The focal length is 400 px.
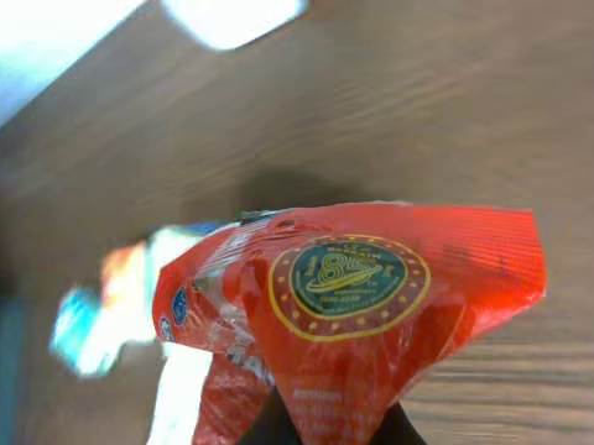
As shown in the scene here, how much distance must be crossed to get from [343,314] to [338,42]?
0.818ft

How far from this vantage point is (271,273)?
86 millimetres

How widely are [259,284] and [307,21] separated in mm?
271

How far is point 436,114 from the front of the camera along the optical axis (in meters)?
0.23

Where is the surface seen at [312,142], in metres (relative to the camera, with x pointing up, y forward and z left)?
(0.055, 0.278, -0.011)

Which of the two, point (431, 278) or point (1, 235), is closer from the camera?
point (431, 278)

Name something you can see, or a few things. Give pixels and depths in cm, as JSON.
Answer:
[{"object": "crinkly red plastic snack packet", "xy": [359, 297], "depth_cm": 7.8}]

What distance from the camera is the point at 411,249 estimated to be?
0.09m

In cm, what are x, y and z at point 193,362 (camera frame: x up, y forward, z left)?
(-8.6, 25.1, 6.3)

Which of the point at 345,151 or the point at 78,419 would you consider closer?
the point at 345,151

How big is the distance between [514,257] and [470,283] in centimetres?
1.5

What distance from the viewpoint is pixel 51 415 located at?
43.9 cm

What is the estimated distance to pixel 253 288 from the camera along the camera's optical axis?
8.6 centimetres

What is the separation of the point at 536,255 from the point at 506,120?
139 mm

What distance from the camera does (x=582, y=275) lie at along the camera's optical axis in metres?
0.17

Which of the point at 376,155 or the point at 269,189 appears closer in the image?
the point at 376,155

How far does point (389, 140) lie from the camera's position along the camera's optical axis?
0.24 meters

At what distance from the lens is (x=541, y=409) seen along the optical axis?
0.17m
